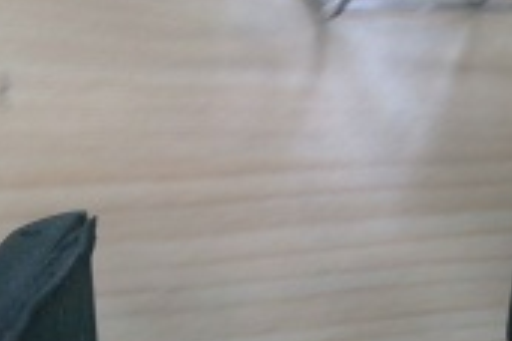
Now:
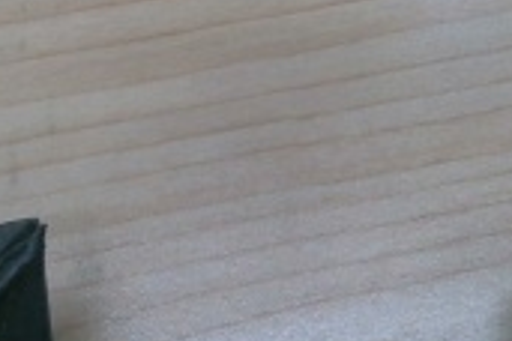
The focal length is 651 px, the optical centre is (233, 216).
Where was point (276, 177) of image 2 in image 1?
[148, 334]
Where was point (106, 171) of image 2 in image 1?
hidden
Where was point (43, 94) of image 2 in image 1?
out of view
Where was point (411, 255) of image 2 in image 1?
out of view
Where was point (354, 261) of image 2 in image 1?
out of view
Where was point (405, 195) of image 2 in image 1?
out of view
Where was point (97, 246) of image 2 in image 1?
out of view
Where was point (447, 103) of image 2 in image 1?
[282, 286]
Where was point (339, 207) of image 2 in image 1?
out of view
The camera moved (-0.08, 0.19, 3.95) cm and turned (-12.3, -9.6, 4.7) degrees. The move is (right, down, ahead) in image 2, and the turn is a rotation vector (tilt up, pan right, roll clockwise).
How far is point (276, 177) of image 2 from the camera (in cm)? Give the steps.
In image 1: (148, 334)
Lens distortion: small
With the camera's turn undone = (148, 334) rotated by (12.3, 9.6, -4.7) degrees = (262, 194)
Shift in y = 194 − 177 = 17 px
Pixels from centre = 194 − 216 = -22 px
Depth = (focal length × move down − pixels from centre × move ahead) / shift = (651 × 0.19 − (-22) × 3.95) / 17 = (123.69 − (-86.9)) / 17 = 210.59 / 17 = 12.4 cm
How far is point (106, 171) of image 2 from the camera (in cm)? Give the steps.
In image 1: hidden, so can't triangulate
Estimated depth ≈ 11.9 cm
